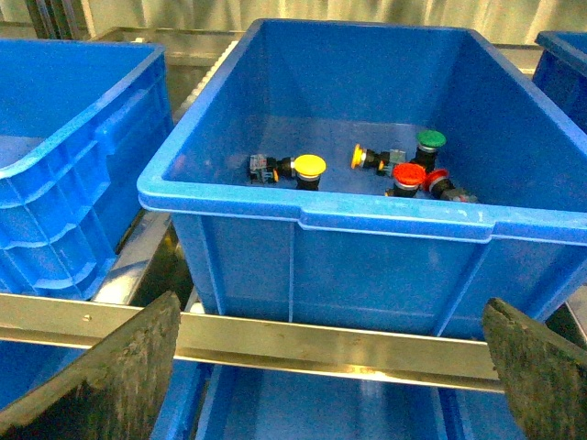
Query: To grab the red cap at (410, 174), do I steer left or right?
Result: Right, I think.
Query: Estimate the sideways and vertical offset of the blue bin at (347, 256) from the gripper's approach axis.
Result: You'd move 3.2 cm right and 8.7 cm down.
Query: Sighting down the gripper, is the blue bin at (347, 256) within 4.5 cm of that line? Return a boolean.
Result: false
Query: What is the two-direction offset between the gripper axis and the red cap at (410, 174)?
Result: It's 14.8 cm right and 11.3 cm down in the gripper's frame.
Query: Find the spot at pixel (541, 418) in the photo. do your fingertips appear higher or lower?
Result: In the photo, the fingertips appear higher than the spot at pixel (541, 418).
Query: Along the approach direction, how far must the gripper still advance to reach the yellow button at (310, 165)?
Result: Still 35.5 cm.
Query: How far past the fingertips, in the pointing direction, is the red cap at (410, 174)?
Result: 37.3 cm forward.
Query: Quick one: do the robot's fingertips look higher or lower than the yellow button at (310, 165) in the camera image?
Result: The robot's fingertips are lower in the camera image.
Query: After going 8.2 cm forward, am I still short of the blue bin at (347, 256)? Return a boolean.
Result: true
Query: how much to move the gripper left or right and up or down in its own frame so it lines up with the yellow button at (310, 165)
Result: Go 1.5 cm right and 9.4 cm down.
